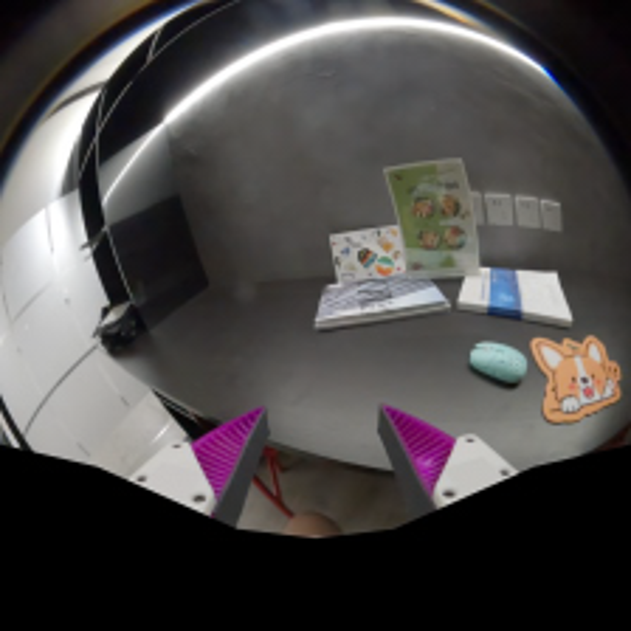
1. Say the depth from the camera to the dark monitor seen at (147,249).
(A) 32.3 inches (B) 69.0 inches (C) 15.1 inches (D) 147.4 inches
A
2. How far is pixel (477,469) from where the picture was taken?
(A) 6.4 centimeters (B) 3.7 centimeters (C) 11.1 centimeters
A
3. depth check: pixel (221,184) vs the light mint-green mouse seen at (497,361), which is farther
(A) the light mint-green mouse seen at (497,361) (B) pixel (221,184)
B
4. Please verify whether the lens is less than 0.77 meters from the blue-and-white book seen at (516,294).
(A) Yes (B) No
A
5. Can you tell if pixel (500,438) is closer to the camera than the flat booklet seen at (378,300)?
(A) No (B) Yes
B
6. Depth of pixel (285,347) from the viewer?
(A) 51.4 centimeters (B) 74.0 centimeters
A
